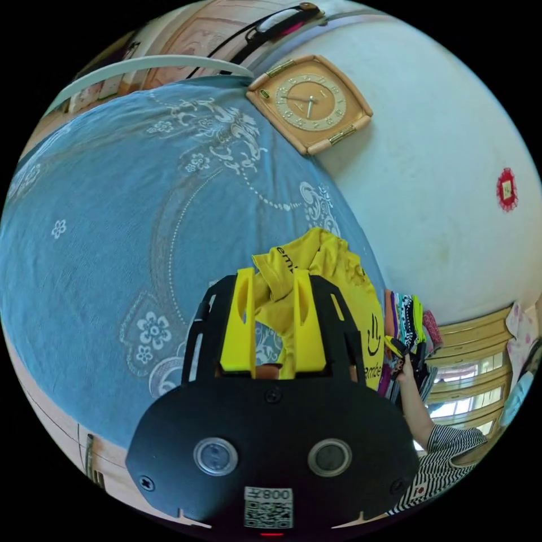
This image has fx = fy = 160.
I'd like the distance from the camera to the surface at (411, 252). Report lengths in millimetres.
1088mm
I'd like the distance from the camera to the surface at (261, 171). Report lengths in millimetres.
483mm
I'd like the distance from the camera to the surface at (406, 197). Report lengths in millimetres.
826mm
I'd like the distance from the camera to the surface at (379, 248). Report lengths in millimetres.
1202mm
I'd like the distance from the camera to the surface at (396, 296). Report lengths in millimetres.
1259mm
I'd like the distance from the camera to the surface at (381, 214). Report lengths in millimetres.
1004mm
